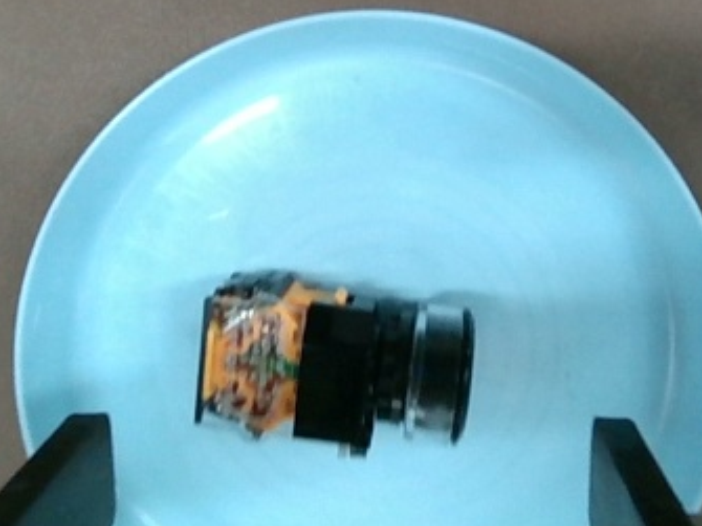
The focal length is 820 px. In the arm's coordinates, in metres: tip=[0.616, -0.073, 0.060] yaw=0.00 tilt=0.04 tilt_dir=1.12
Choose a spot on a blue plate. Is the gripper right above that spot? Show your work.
Blue plate: at (411, 156)
Where the gripper would land: (358, 405)
Error right in the picture ~ 0.014 m
Error up in the picture ~ 0.059 m
Picture right, in the arm's axes = (cos(yaw), sin(yaw)) = (cos(0.00), sin(0.00)) = (1.000, 0.000)
Picture up, in the arm's axes = (-sin(yaw), cos(yaw)) = (0.000, 1.000)
Move = error right * picture right + error up * picture up = 0.014 * (1.000, 0.000) + 0.059 * (0.000, 1.000) = (0.014, 0.059) m
Target = tip + move = (0.616, -0.073) + (0.014, 0.059) = (0.630, -0.014) m
Length of the move = sqrt(0.014**2 + 0.059**2) = 0.061 m
Lined up (within 0.02 m)? 0.061 >= 0.02, so no
